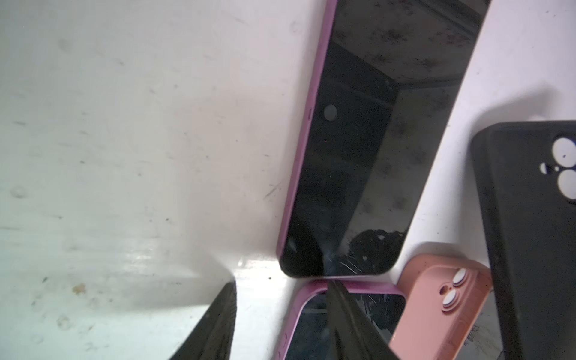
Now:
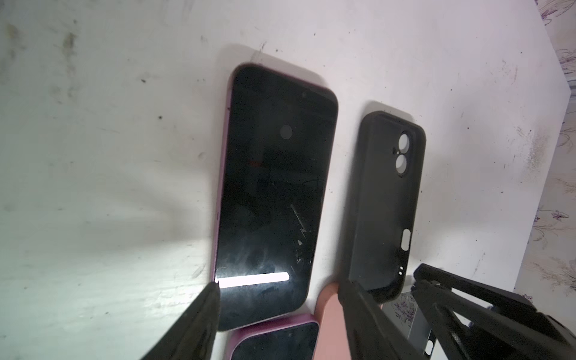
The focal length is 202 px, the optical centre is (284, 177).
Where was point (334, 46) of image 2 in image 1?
out of view
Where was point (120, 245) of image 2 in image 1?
[186, 132]
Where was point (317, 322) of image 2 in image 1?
[402, 294]
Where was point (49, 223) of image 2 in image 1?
[108, 80]
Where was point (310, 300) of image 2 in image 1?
[396, 268]
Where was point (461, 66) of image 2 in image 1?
out of view
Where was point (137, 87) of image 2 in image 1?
out of view
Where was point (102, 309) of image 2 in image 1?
[162, 213]
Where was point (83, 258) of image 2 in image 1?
[144, 139]
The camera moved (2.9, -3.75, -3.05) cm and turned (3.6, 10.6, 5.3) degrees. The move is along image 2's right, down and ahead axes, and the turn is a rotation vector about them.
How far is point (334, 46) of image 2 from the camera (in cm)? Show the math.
Same point in image 1: out of view, so can't triangulate
Depth by eye ≈ 13.7 cm
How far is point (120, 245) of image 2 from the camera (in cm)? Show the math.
Same point in image 1: (186, 132)
Lens distortion: small
Without the rotation = (186, 132) rotated by (-3.6, -10.6, -5.3) degrees = (132, 153)
Disparity in y = 153 - 245 = -92 px
Pixels from centre = 153 - 177 = -24 px
Depth = (focal length · move down - pixels from centre · move ahead) / disparity = (202 · (-3.75) - (-24) · (-3.05)) / (-92) = (-757.5 - 73.2) / (-92) = -830.7 / (-92) = 9.0 cm
